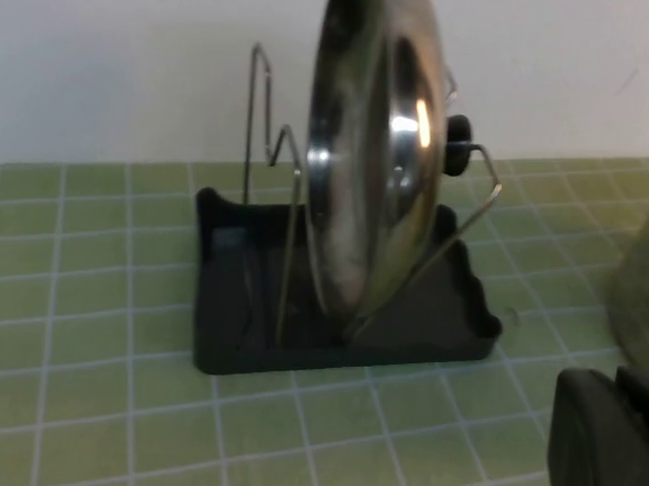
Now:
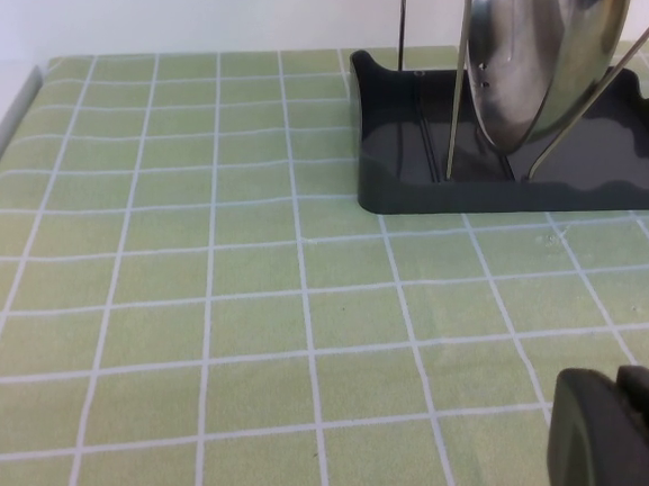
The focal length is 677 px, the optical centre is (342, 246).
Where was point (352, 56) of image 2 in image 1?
[198, 194]
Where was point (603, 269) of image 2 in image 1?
[407, 433]
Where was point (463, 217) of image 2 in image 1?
[292, 376]
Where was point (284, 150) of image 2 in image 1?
[123, 294]
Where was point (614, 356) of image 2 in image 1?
out of view
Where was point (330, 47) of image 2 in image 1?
[180, 160]
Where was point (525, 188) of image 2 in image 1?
[348, 352]
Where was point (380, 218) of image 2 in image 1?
[213, 380]
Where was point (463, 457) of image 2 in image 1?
out of view
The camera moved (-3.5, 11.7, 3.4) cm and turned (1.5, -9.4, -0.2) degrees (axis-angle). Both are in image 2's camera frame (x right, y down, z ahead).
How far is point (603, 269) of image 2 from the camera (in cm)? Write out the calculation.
Match in image 1: (407, 433)
Lens distortion: small
Corrected for the turn = (407, 433) rotated by (-1.5, 9.4, 0.2) degrees = (522, 459)
Parallax in y = 459 − 269 = 190 px
Pixels from centre = 459 − 246 = 213 px
Depth = (focal length × move down − pixels from centre × move ahead) ÷ parallax = (677 × 11.7 − 213 × 3.4) ÷ 190 = (7920.9 − 724.2) ÷ 190 = 7196.7 ÷ 190 = 37.9 cm
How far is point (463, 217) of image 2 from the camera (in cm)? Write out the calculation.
Match in image 1: (292, 376)
Lens distortion: small
Corrected for the turn = (292, 376) rotated by (-1.5, 9.4, 0.2) degrees = (403, 395)
Parallax in y = 395 − 217 = 178 px
Pixels from centre = 395 − 246 = 149 px
Depth = (focal length × move down − pixels from centre × move ahead) ÷ parallax = (677 × 11.7 − 149 × 3.4) ÷ 178 = (7920.9 − 506.6) ÷ 178 = 7414.3 ÷ 178 = 41.7 cm
